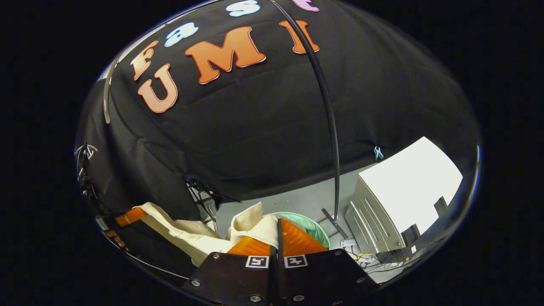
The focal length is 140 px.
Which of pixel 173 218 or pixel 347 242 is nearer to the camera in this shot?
pixel 347 242

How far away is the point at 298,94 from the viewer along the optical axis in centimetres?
68.5

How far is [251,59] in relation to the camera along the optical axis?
513 mm

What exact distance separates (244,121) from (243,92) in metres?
0.200

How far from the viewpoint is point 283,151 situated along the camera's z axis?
952mm

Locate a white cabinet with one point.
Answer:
(403, 195)

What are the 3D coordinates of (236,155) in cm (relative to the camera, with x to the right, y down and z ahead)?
(-25.0, -0.5, 91.2)

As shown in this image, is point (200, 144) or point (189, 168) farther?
point (189, 168)

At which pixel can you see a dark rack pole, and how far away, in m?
(334, 140), 0.356 m

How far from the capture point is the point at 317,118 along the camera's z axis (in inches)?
31.51

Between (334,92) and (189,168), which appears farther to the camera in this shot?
(189,168)

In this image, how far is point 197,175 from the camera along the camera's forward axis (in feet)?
3.237

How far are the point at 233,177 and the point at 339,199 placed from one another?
0.886 meters

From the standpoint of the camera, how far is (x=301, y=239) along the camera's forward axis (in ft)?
0.297

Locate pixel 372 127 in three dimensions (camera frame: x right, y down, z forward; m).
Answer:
(0.818, -0.266, 0.868)

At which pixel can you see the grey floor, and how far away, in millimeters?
(297, 199), 1089 millimeters

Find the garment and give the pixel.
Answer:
(250, 225)

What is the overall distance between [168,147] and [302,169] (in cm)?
107.0

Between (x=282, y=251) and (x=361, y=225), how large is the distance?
0.716 m

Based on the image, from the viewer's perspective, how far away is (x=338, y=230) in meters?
0.749

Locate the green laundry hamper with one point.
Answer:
(316,232)

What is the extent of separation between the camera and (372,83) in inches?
24.80
